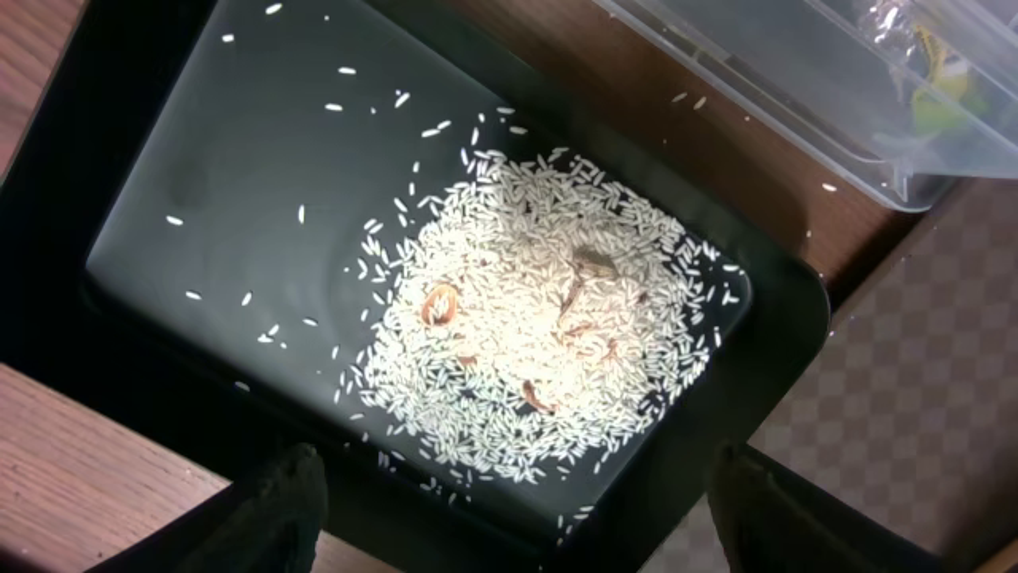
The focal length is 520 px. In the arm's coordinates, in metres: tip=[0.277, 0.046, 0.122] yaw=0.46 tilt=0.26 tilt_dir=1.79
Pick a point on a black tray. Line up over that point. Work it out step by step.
Black tray: pixel (248, 153)
Going straight down, the gripper lands at: (492, 307)
Error right in the picture ≈ -0.097 m
Error up in the picture ≈ 0.063 m
Picture right, in the arm's axes = (cos(yaw), sin(yaw)) = (cos(0.46), sin(0.46)) = (0.896, 0.444)
Picture up, in the arm's axes = (-sin(yaw), cos(yaw)) = (-0.444, 0.896)
Move = error right × picture right + error up × picture up = -0.097 × (0.896, 0.444) + 0.063 × (-0.444, 0.896) = (-0.115, 0.013) m
New position = tip + move = (0.277, 0.046) + (-0.115, 0.013) = (0.162, 0.059) m
Distance to move = √((-0.115)² + 0.013²) = 0.116 m
Lined up before the move (within 0.02 m)? 0.116 ≥ 0.02, so no
